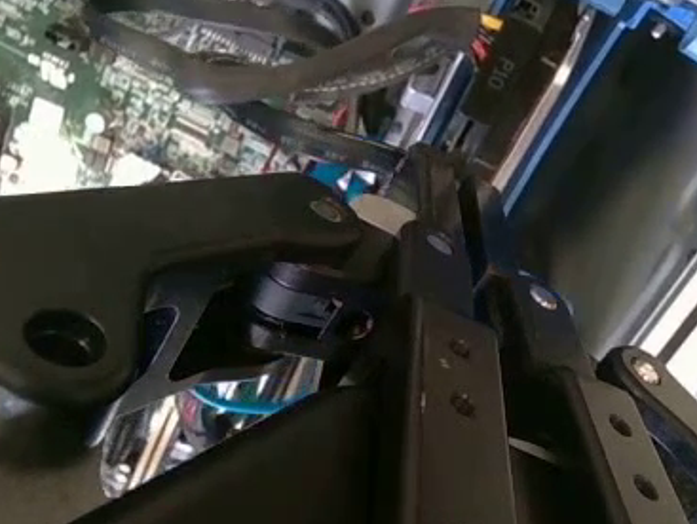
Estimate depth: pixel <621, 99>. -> Maybe 27 centimetres.
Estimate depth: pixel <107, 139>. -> Maybe 34 centimetres.
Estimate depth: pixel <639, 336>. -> Maybe 17 centimetres.
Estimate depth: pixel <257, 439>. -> Maybe 8 centimetres.
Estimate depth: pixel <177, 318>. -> Maybe 10 centimetres.
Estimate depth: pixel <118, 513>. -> Maybe 7 centimetres.
